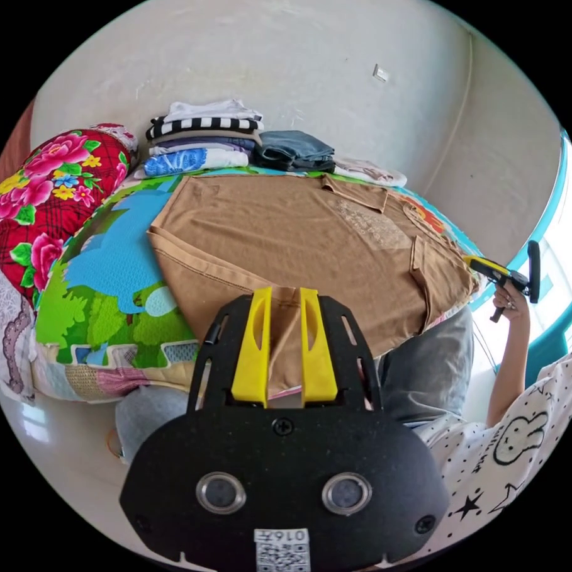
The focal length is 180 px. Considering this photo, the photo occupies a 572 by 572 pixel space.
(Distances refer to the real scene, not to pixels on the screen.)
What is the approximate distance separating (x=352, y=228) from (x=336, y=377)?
423mm

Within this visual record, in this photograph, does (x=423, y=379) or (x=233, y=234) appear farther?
(x=423, y=379)

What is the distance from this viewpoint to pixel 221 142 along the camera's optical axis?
563mm

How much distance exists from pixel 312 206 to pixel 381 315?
1.140ft

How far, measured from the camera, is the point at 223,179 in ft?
1.765

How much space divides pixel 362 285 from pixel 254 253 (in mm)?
202

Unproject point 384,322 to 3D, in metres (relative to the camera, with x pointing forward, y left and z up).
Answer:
(0.275, -0.169, -0.063)

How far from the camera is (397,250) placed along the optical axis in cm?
38.4

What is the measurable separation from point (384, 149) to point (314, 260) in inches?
58.05

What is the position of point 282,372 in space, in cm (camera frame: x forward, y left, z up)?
(22.7, 0.4, -11.9)

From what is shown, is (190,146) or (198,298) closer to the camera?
(198,298)

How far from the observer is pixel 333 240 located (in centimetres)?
37.1

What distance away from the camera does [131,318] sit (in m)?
0.197

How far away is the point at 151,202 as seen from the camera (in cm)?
39.3

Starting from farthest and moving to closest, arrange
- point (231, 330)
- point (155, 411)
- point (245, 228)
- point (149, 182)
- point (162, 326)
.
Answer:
point (149, 182), point (245, 228), point (162, 326), point (155, 411), point (231, 330)

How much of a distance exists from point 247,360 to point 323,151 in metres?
0.890

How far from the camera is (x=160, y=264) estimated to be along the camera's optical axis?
0.240m

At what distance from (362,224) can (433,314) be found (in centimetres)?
28.8

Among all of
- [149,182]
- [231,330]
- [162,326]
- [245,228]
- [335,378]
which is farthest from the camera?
[149,182]

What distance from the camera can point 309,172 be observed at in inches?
28.33

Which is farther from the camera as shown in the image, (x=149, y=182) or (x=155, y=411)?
(x=149, y=182)

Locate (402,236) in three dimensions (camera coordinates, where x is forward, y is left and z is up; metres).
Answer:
(0.438, -0.336, 0.142)

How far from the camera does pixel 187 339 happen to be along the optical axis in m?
0.206
